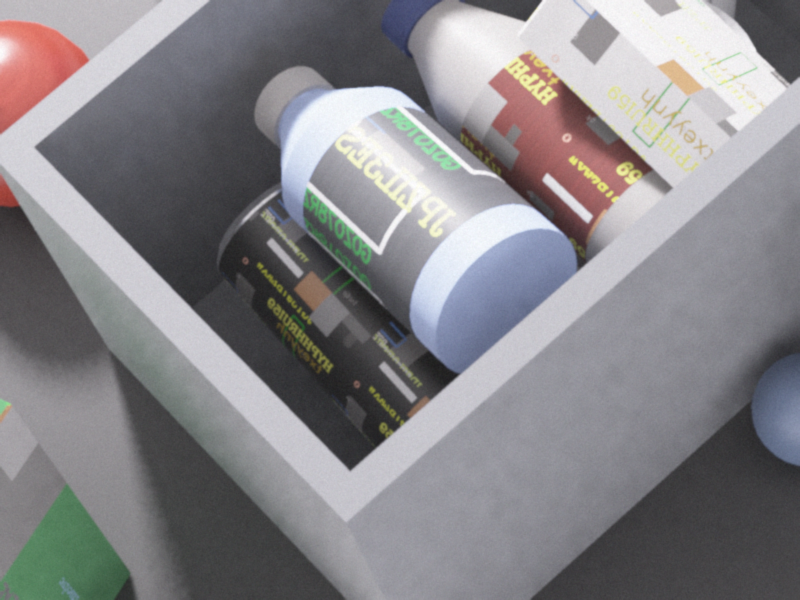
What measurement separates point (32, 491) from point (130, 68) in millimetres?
154

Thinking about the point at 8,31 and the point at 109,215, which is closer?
the point at 109,215

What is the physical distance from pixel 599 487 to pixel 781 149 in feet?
0.53

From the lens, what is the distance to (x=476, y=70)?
42.98 inches

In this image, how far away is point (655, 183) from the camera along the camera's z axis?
106.3cm

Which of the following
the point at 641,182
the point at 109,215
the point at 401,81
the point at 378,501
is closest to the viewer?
the point at 378,501

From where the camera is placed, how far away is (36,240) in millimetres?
1256

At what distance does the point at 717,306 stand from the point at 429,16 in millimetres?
150

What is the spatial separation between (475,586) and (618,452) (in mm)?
72

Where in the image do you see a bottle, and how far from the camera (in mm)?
(524,121), 1081 mm

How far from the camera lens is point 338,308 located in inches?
43.66

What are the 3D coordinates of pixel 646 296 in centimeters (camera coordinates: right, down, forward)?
(8.4, -0.1, 103.6)

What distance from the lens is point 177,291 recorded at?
1210mm

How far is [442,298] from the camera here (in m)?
1.03

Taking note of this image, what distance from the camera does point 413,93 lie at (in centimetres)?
123.3

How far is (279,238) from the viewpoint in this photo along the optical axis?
3.674 ft

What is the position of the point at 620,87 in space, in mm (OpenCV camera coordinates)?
(77, -74, 1058)
